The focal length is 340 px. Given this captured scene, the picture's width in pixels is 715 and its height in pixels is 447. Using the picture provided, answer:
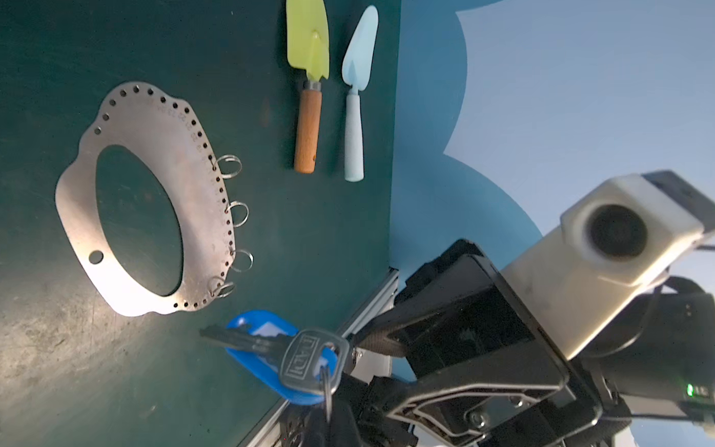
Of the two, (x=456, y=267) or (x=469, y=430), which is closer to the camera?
(x=469, y=430)

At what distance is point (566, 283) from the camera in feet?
0.539

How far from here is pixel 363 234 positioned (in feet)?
1.899

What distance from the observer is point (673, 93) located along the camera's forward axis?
19.56 inches

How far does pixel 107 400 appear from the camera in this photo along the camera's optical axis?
9.06 inches

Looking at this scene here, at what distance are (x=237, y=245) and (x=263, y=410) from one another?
206mm

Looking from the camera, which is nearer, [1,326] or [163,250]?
[1,326]

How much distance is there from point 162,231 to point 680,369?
32.2 cm

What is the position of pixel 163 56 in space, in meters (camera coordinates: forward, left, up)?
(0.226, 0.135, 0.107)

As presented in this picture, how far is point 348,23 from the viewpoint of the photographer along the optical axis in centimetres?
42.6

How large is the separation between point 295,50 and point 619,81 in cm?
46.3

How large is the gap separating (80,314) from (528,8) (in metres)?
0.638

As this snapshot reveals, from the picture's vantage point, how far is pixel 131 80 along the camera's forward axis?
211 mm

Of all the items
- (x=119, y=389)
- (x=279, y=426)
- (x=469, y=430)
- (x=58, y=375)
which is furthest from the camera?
(x=279, y=426)

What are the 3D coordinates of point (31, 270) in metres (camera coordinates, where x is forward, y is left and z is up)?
(0.178, 0.184, -0.025)

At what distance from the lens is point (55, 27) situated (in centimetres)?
17.1

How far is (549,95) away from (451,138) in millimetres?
153

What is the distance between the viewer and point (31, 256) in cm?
17.7

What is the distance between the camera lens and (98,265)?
0.210 meters

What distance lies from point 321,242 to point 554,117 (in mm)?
405

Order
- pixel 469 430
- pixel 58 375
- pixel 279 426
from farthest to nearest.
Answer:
pixel 279 426
pixel 58 375
pixel 469 430

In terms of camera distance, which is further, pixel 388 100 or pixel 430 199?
pixel 430 199

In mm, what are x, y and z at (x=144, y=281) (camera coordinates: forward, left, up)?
(242, 158, -40)
